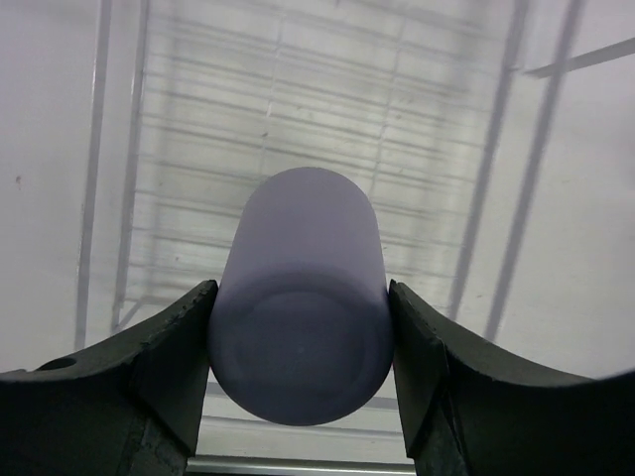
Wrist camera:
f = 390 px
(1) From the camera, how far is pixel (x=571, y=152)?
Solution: 361 mm
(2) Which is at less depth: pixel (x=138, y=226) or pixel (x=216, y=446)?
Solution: Pixel (x=138, y=226)
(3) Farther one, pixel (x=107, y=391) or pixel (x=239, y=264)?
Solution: Pixel (x=239, y=264)
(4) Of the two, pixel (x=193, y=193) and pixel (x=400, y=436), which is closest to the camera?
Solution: Pixel (x=193, y=193)
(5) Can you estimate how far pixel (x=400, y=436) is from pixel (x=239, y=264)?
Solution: 342 mm
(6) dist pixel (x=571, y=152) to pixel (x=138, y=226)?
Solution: 394 mm
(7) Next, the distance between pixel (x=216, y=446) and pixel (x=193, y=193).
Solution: 239 mm
